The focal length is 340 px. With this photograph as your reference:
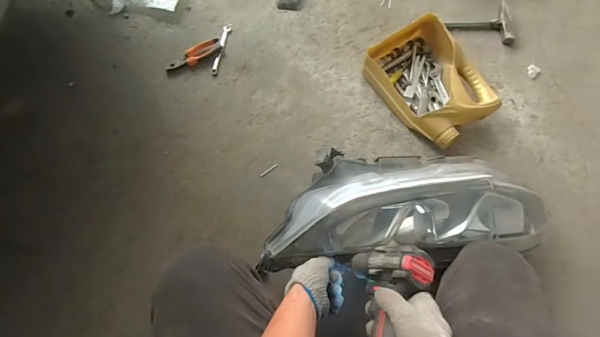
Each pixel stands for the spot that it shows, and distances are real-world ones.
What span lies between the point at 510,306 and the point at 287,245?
1.117 ft

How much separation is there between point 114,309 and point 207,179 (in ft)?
1.078

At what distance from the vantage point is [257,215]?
2.569 feet

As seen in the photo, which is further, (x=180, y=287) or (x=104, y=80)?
(x=104, y=80)

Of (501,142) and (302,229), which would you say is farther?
(501,142)

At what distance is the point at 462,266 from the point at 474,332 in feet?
0.410

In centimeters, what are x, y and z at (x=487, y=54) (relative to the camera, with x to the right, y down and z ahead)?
(50.1, -30.5, 91.4)

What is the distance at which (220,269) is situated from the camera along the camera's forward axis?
0.459 meters

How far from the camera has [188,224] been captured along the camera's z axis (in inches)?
30.60

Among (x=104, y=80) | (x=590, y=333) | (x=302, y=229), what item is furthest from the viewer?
(x=104, y=80)

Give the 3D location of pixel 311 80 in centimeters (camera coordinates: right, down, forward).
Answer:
(2.9, -22.7, 88.6)

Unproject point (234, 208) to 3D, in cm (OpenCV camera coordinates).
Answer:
(-15.2, 9.2, 79.1)

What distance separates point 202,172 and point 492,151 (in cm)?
69.8

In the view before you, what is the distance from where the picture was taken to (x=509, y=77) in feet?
2.924

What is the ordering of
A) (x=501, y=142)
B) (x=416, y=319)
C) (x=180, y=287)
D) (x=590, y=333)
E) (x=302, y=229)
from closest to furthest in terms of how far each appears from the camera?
(x=416, y=319) < (x=180, y=287) < (x=302, y=229) < (x=590, y=333) < (x=501, y=142)

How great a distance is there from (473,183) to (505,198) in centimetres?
13.1

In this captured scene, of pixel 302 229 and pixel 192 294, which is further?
pixel 302 229

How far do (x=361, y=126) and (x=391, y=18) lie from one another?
353 millimetres

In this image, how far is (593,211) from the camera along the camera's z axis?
76.6cm

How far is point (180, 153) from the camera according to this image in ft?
2.723

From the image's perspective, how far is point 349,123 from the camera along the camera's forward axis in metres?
0.842

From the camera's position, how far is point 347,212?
0.587m

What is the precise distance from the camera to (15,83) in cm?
86.6
